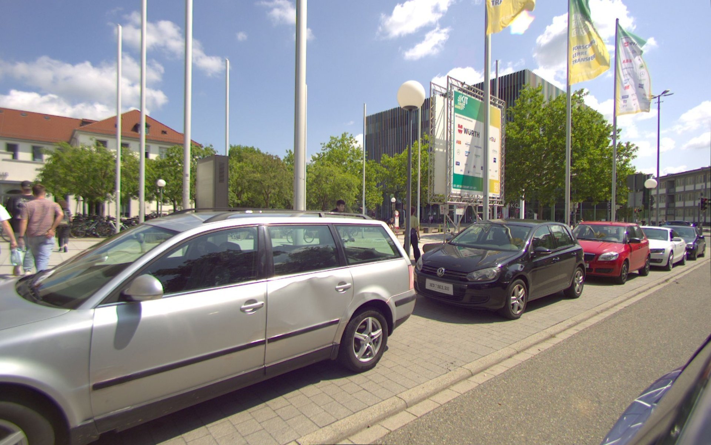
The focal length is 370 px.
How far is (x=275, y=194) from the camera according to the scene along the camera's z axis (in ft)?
88.0

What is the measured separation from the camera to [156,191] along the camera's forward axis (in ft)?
77.0

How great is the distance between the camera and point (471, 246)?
6.48m

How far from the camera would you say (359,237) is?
2799 centimetres

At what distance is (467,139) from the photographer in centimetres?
1137

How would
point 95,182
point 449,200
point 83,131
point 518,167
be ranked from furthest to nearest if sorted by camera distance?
1. point 83,131
2. point 518,167
3. point 95,182
4. point 449,200

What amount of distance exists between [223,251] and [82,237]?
65.6ft

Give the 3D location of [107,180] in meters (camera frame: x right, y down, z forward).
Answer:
(-14.21, -2.13, 21.49)

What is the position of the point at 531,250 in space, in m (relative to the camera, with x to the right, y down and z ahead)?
(2.95, 0.51, 5.99)

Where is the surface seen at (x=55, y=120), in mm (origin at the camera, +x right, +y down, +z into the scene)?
(-48285, -15328, 60073)

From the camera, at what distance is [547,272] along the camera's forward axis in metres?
6.21

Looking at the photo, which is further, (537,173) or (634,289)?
(537,173)

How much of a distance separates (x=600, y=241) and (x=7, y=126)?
239 feet

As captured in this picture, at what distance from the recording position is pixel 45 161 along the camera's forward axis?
19.0 metres

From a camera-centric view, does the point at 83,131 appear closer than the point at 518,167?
No

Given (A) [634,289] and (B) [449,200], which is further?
(B) [449,200]

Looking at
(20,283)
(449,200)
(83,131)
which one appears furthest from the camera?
(83,131)

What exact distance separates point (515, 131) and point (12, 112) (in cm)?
7185

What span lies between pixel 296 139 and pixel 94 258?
9.74 feet

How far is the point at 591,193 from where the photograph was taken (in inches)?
1043

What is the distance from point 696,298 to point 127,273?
9.95 m

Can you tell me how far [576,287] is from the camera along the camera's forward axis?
7.09 m

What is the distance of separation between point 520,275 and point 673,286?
20.1 ft
